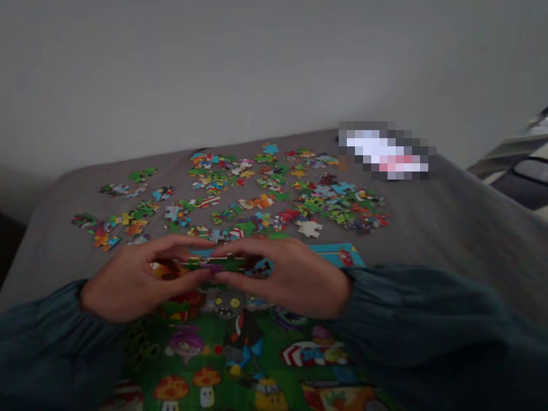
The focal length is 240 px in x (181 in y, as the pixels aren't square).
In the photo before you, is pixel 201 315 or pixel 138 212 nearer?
pixel 201 315

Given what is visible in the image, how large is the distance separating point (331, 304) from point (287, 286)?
0.035 meters

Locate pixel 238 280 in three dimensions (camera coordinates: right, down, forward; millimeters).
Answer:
(-35, 93, 227)

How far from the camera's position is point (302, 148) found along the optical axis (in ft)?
1.572

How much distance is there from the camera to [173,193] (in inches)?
14.47

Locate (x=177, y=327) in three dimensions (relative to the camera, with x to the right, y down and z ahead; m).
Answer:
(-0.100, 0.169, 0.242)

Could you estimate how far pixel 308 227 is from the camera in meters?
0.356

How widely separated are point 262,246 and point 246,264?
0.042m

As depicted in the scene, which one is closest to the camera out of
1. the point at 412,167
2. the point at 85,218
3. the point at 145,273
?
the point at 145,273

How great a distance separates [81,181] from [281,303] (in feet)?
1.344

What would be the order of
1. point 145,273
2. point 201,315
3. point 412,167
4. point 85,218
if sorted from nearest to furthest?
point 145,273
point 201,315
point 85,218
point 412,167

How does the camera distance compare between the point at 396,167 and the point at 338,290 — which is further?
the point at 396,167

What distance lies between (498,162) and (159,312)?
196.7 cm

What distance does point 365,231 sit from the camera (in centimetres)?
36.3

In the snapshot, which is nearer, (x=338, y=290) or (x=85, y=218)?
(x=338, y=290)

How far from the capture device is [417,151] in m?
0.463

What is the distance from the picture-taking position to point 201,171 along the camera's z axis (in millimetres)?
409

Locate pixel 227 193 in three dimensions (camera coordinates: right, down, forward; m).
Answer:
(-0.076, -0.027, 0.383)

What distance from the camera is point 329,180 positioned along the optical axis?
0.425 m

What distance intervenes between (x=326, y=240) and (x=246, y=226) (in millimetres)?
107

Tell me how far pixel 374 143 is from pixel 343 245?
0.290 meters

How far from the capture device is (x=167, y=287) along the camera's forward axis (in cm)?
19.9

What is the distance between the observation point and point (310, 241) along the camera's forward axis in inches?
13.53
